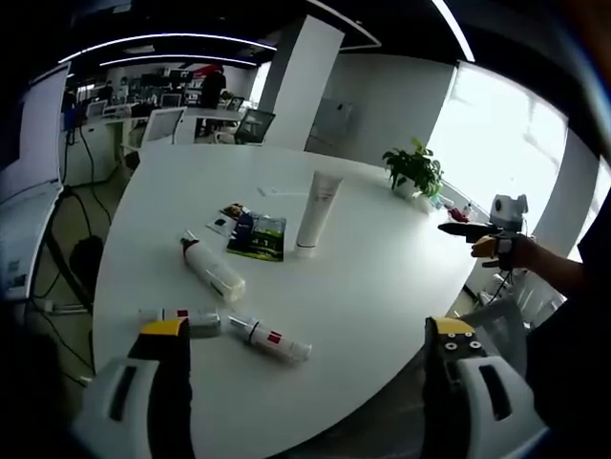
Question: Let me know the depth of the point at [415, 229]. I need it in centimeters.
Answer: 77.1 cm

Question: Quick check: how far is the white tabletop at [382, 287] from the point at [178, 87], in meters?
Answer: 4.986 m

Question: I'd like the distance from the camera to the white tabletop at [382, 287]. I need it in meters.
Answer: 0.419 m

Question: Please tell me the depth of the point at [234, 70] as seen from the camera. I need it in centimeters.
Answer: 434.2 cm

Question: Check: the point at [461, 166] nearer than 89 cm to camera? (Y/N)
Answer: N

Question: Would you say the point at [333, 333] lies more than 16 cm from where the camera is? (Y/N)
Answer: Y

